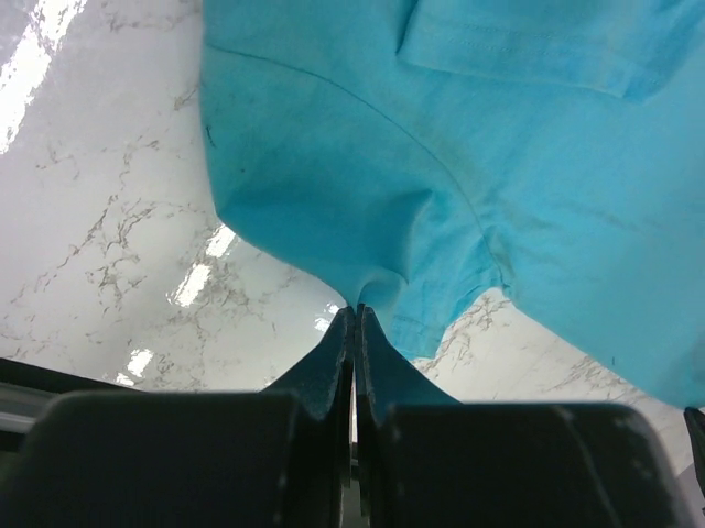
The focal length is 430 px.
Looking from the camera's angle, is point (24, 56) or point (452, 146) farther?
point (452, 146)

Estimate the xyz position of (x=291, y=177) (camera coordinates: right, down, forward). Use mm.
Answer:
(-30, -39, 193)

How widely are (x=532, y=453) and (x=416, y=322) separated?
8.42 inches

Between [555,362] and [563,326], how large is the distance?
0.043 m

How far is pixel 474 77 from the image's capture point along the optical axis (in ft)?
0.656

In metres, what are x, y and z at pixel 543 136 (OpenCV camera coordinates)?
(0.101, -0.070, 0.234)

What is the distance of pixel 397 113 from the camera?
0.196m

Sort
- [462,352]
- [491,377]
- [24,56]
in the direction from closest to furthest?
[24,56] < [462,352] < [491,377]

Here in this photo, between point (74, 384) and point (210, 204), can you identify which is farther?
point (74, 384)

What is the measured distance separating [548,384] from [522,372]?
0.143 feet

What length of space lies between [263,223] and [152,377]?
0.105 metres

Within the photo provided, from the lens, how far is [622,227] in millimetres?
298

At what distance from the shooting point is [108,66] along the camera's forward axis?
5.98 inches

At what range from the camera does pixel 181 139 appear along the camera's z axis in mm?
172

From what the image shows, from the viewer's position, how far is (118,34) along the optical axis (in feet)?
0.487

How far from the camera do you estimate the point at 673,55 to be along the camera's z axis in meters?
0.229

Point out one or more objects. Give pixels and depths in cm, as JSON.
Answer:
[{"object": "cloth", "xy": [441, 165], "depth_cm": 21.7}]

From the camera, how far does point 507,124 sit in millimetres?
221
